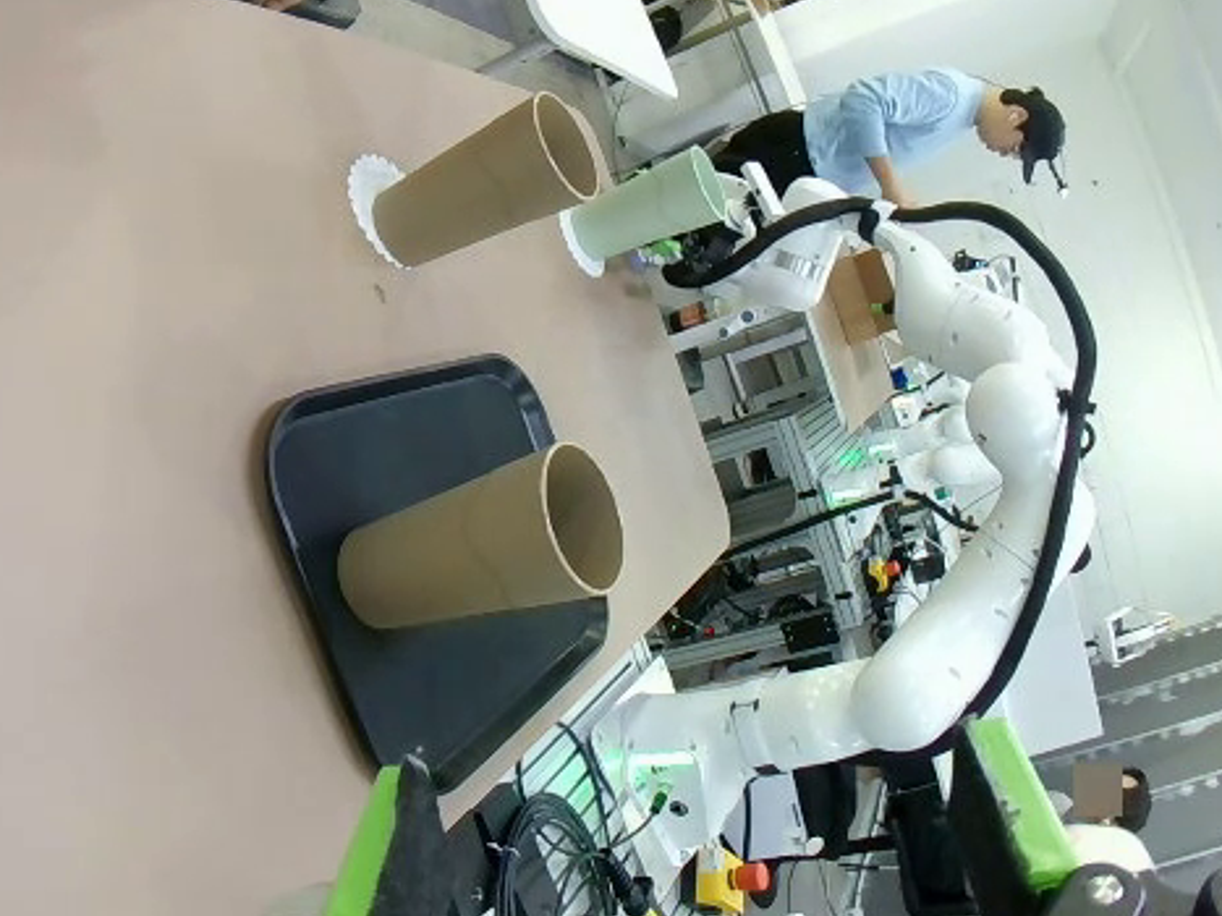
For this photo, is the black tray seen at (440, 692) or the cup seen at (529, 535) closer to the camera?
That's the cup.

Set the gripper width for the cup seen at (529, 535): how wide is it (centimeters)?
About 7.2 cm across.

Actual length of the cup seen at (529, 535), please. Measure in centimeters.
close to 17.4 cm

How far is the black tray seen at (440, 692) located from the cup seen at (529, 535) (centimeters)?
Close to 18.6 cm.

